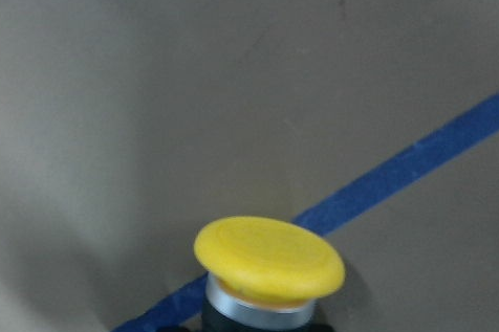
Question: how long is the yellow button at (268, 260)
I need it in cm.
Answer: approx. 4.1 centimetres

